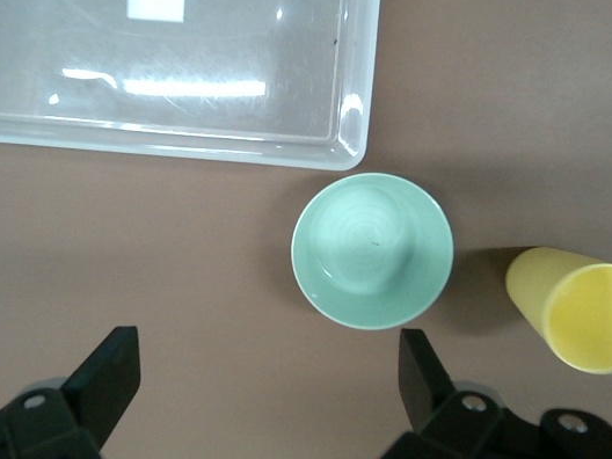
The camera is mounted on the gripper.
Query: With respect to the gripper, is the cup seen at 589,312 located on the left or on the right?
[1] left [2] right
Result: 2
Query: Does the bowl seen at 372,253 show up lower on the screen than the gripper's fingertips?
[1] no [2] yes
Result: 1
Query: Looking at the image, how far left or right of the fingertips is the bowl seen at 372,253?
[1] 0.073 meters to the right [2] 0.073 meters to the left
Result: 1
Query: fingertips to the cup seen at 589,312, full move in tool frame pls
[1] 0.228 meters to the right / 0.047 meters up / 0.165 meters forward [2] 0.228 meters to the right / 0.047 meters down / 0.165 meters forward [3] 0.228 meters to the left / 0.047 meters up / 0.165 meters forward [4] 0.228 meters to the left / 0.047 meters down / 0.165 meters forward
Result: 2
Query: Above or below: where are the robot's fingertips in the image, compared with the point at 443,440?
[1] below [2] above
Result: 2
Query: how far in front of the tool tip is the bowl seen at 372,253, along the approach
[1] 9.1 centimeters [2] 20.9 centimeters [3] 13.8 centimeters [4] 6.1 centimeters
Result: 2
